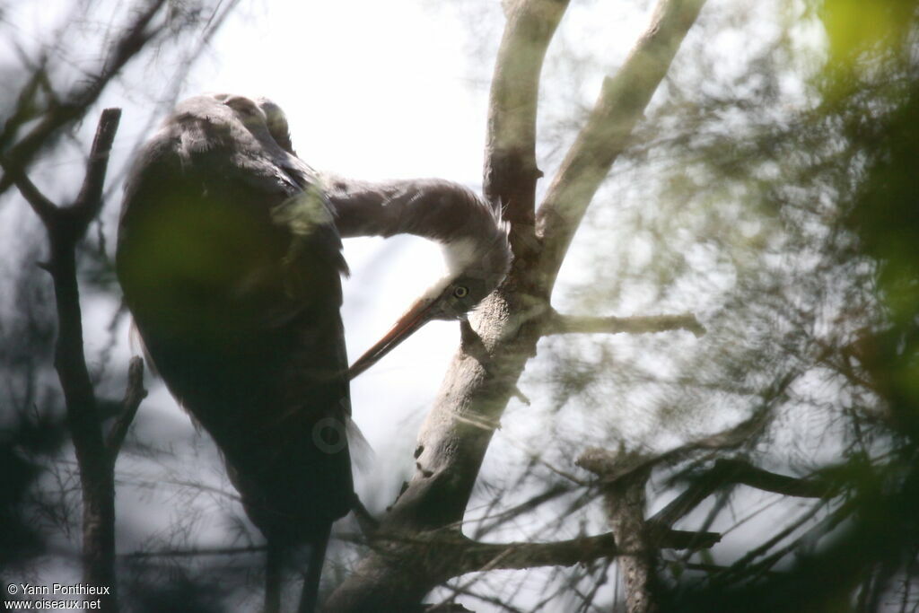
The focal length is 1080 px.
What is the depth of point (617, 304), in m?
1.136
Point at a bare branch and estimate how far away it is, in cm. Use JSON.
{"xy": [558, 550], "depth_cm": 108.9}
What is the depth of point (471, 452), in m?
1.109
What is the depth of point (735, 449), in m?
1.072
